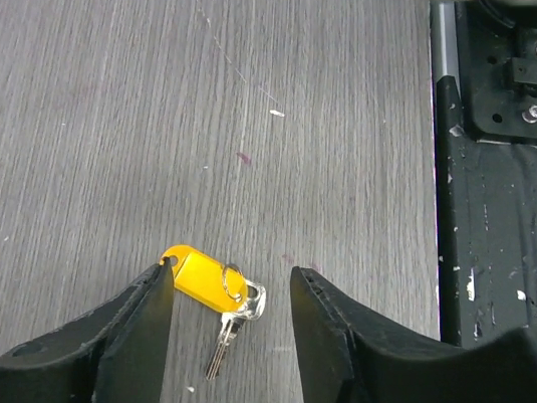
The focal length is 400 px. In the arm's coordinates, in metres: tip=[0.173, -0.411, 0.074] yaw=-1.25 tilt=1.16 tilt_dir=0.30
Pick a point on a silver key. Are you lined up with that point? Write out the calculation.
Silver key: pixel (252, 311)
Spot straight below the gripper: (231, 293)
Offset right in the picture ≈ 0.011 m
Offset up in the picture ≈ -0.008 m
Picture right, in the arm's axes = (cos(yaw), sin(yaw)) = (cos(-1.25), sin(-1.25)) = (0.315, -0.949)
Picture up, in the arm's axes = (-sin(yaw), cos(yaw)) = (0.949, 0.315)
Move = offset right × picture right + offset up × picture up = 0.011 × (0.315, -0.949) + (-0.008) × (0.949, 0.315) = (-0.004, -0.013) m
New position = tip + move = (0.173, -0.411) + (-0.004, -0.013) = (0.169, -0.424) m
Length of the move = √((-0.004)² + (-0.013)²) = 0.014 m
Lined up (within 0.02 m)? 0.014 < 0.02, so yes
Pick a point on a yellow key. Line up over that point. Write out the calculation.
Yellow key: pixel (216, 283)
Spot straight below the gripper: (231, 293)
Offset right in the picture ≈ -0.007 m
Offset up in the picture ≈ 0.005 m
Picture right, in the arm's axes = (cos(yaw), sin(yaw)) = (cos(-1.25), sin(-1.25)) = (0.315, -0.949)
Picture up, in the arm's axes = (-sin(yaw), cos(yaw)) = (0.949, 0.315)
Move = offset right × picture right + offset up × picture up = -0.007 × (0.315, -0.949) + 0.005 × (0.949, 0.315) = (0.003, 0.008) m
New position = tip + move = (0.173, -0.411) + (0.003, 0.008) = (0.176, -0.403) m
Length of the move = √(0.003² + 0.008²) = 0.009 m
Already lined up (within 0.02 m)? 0.009 < 0.02, so yes
